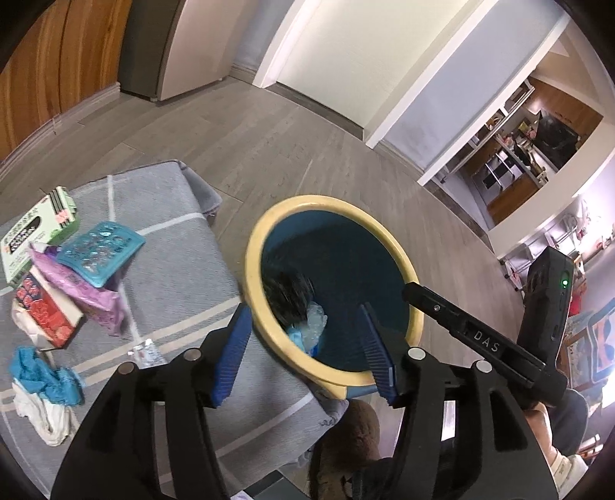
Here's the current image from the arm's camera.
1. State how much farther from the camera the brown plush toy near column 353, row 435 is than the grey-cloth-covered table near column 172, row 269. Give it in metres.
0.114
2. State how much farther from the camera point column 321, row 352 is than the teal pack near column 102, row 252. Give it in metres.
0.291
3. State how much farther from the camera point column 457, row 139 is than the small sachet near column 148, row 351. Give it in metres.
0.878
